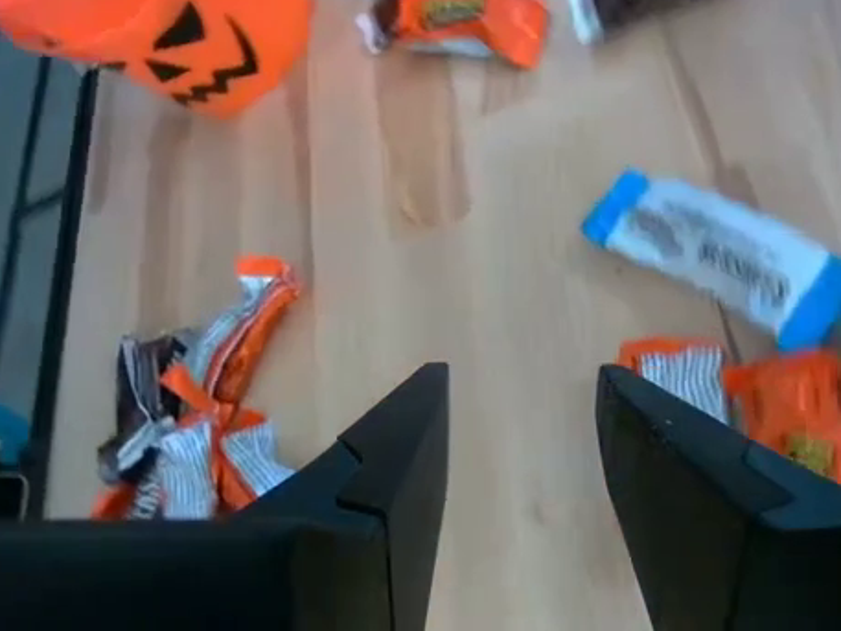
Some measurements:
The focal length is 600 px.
(1) I need to center on the orange candy bag near (470, 17). Shift left or right? Reply in plain English.
Solution: Horizontally, the orange candy bag near (470, 17) is offset from the gripper to the left.
(2) What's the approach-axis offset to the orange candy bag near (470, 17) from the fingertips (centimetres)? Reply in plain English.
Solution: The remaining forward travel before the fingers are even with the orange candy bag near (470, 17) is 21.1 cm.
